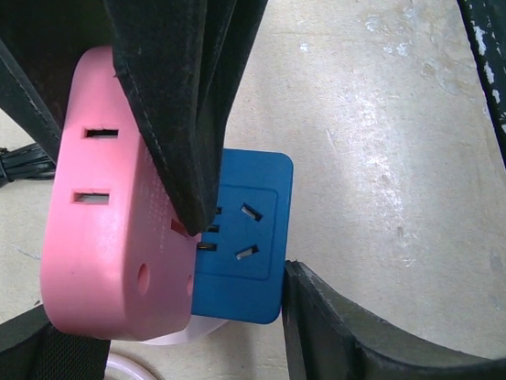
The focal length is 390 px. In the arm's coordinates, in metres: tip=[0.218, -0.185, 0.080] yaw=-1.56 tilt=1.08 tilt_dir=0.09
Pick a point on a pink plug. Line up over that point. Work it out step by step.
Pink plug: pixel (119, 248)
Going straight down, the gripper lands at: (205, 270)
Offset right in the image: about 0.001 m
Offset up in the image: about -0.002 m
Image right, in the arm's axes = (cos(yaw), sin(yaw)) = (cos(-1.56), sin(-1.56)) = (0.011, -1.000)
Image up, in the arm's axes = (-sin(yaw), cos(yaw)) = (1.000, 0.011)
Move = offset right * image right + offset up * image up = 0.001 * (0.011, -1.000) + (-0.002) * (1.000, 0.011) = (-0.002, -0.001) m
Target = tip + move = (0.218, -0.185) + (-0.002, -0.001) = (0.216, -0.186) m
Length of the move = sqrt((-0.002)^2 + (-0.001)^2) = 0.002 m
Lined up to begin with (within 0.02 m)? 0.002 < 0.02, so yes
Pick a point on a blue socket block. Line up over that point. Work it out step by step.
Blue socket block: pixel (241, 253)
Going straight down, the gripper lands at: (205, 270)
Offset right in the image: about 0.015 m
Offset up in the image: about 0.004 m
Image right, in the arm's axes = (cos(yaw), sin(yaw)) = (cos(-1.56), sin(-1.56)) = (0.011, -1.000)
Image up, in the arm's axes = (-sin(yaw), cos(yaw)) = (1.000, 0.011)
Move = offset right * image right + offset up * image up = 0.015 * (0.011, -1.000) + 0.004 * (1.000, 0.011) = (0.004, -0.015) m
Target = tip + move = (0.218, -0.185) + (0.004, -0.015) = (0.222, -0.200) m
Length of the move = sqrt(0.004^2 + (-0.015)^2) = 0.016 m
Lined up to begin with (within 0.02 m)? 0.016 < 0.02, so yes
